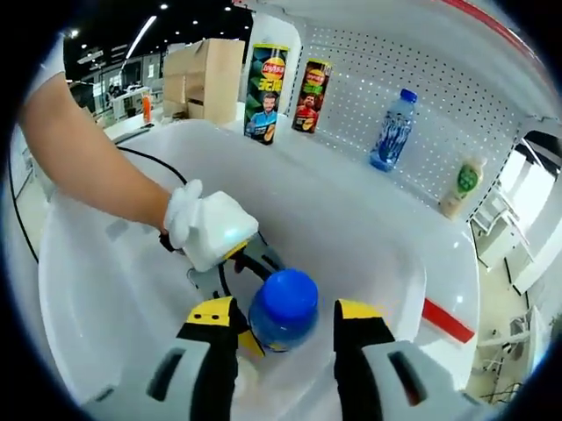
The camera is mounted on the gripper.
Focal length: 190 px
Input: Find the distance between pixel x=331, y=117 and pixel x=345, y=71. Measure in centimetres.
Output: 16.1 centimetres or so.
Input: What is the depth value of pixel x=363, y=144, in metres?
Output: It's about 0.490 metres away.
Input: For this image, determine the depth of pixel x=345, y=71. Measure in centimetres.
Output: I'd estimate 40.5 centimetres.
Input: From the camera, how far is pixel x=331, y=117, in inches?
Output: Around 20.3 inches.
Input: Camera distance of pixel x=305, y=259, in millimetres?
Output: It's roughly 216 millimetres from the lens.
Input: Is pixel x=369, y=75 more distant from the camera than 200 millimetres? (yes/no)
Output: yes
